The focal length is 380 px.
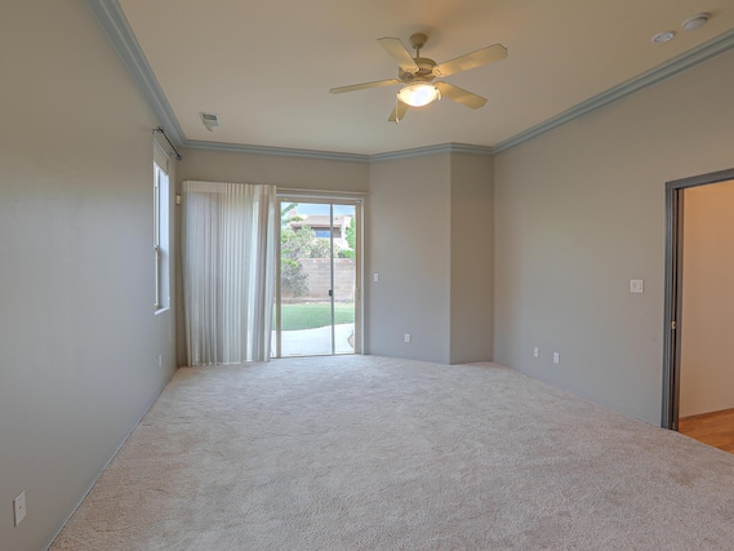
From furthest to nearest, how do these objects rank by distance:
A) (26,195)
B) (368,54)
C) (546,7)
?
(368,54)
(546,7)
(26,195)

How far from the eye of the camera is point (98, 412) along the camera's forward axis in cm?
227

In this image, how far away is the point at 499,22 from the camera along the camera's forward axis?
2.48m

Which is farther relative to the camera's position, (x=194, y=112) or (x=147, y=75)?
(x=194, y=112)

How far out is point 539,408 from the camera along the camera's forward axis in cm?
356

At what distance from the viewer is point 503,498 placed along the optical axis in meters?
2.17

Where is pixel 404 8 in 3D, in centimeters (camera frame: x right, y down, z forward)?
(23, -164, 234)

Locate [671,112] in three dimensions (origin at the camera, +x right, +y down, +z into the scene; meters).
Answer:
(2.38, -1.27, 3.04)

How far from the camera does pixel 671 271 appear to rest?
3054 mm

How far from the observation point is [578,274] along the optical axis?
393 centimetres

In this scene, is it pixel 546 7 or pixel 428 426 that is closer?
pixel 546 7

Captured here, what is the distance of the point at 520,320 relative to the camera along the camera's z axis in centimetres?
479

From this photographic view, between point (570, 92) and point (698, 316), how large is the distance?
2.29m

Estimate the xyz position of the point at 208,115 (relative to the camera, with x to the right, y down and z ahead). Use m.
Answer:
(-1.67, -1.68, 3.96)

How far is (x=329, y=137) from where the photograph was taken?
15.2ft

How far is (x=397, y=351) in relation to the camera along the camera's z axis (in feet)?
17.7

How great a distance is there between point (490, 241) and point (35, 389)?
487cm

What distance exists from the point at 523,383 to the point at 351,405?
6.60 feet

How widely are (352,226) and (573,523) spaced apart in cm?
426

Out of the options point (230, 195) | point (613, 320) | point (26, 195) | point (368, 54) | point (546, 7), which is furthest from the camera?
point (230, 195)

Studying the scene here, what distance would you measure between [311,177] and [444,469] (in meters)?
4.01

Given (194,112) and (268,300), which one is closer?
(194,112)

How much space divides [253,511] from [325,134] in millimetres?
3865
